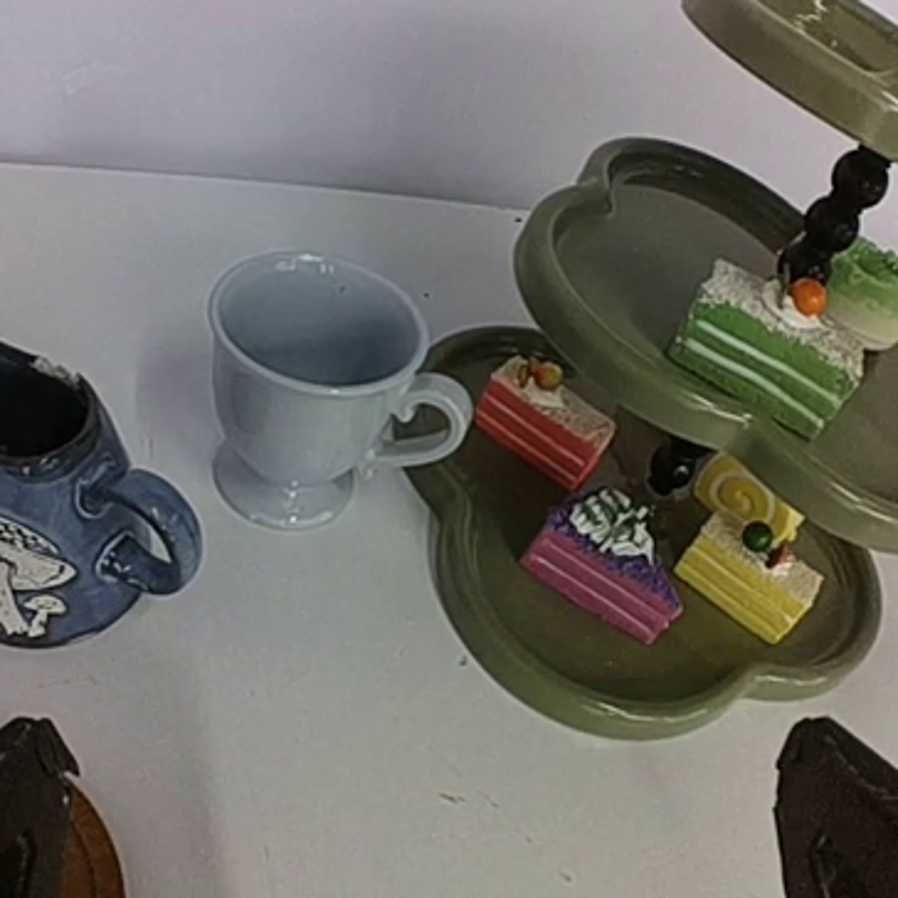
**Question:** To crop the green cake @ (783, 361) out of this picture while leaving the white cup in, which edge, right or left, should the crop come from?
A) right
B) left
**Answer:** A

**Question:** To move the view from the red-and-white cake @ (531, 410) over to the white cup, should the camera pan right or left?
A) right
B) left
**Answer:** B

**Question:** If we want the red-and-white cake @ (531, 410) and the green cake @ (783, 361) less likely to touch, which way should the red-and-white cake @ (531, 410) be nudged sideways in the picture, left or right?
A) left
B) right
**Answer:** A

**Question:** If the camera faces along -z, as in OpenGL, which would have the smaller z coordinate, the red-and-white cake @ (531, 410) or the green cake @ (783, 361)?
A) the red-and-white cake
B) the green cake
**Answer:** A

